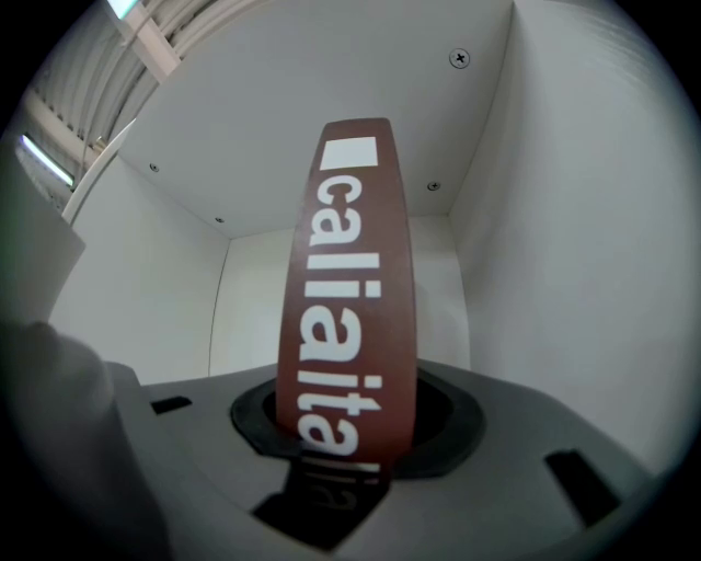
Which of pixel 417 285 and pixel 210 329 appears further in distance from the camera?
pixel 210 329

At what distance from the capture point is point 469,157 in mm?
113

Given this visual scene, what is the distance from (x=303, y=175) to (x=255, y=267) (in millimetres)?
159

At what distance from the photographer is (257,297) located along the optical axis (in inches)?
8.72

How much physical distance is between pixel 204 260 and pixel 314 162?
0.851 ft

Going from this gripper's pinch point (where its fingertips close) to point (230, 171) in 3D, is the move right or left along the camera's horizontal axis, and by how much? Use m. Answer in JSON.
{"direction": "left", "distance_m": 0.120}

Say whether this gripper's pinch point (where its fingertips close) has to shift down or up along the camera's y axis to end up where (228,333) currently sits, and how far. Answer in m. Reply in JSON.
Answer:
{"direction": "down", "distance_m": 0.035}

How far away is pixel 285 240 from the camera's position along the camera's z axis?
23.6 centimetres

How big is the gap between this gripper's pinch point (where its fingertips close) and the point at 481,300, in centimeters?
14.5

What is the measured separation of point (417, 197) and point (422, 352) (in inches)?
6.92

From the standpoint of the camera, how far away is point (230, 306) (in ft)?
0.751

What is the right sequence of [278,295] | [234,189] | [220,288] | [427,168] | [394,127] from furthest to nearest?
[220,288] > [278,295] > [234,189] > [427,168] > [394,127]

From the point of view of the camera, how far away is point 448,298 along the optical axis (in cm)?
17.4

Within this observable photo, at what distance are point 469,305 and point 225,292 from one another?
353mm

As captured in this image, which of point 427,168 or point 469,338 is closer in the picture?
point 427,168

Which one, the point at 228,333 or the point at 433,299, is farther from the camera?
the point at 228,333

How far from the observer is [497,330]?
114 mm

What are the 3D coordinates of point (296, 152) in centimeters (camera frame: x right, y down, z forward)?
(-5.0, -11.2, 12.3)

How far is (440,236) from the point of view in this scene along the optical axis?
0.637ft

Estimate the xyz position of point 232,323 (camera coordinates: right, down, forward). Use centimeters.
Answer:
(-18.7, 7.1, 22.0)

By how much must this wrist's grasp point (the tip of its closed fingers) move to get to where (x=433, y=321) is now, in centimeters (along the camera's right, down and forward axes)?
(9.7, -0.4, 6.5)

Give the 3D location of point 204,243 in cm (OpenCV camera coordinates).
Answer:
(-24.4, -5.6, 21.6)

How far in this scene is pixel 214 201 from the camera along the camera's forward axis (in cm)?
17.0

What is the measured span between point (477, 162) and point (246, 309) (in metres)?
0.332

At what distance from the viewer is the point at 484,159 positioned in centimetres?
10.6

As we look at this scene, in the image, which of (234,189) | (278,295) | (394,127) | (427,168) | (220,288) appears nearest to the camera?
(394,127)
